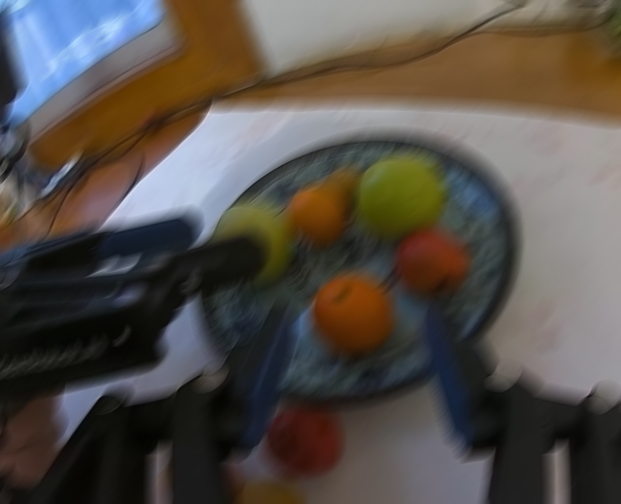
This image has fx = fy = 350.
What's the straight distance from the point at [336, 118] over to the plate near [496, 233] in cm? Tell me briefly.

I get 20.0cm.

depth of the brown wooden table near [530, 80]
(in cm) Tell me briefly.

25.6cm, roughly.

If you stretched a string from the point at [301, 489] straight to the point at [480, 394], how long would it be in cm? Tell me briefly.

Somewhere around 9.9cm.

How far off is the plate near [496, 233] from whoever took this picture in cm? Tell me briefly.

Estimated at 15.4cm.

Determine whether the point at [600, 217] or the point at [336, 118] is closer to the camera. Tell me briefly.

The point at [600, 217] is the nearer one.

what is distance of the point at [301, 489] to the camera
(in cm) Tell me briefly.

About 12.6cm from the camera.

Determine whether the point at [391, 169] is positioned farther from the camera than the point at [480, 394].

Yes

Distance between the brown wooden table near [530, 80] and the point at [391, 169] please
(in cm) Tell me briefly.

That's roughly 22.8cm.

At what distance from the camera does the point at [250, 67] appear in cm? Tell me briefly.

That's 43.3cm.

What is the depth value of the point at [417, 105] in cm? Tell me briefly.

Somewhere near 27.6cm.

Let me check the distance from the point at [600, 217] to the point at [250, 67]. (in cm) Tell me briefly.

44.8cm

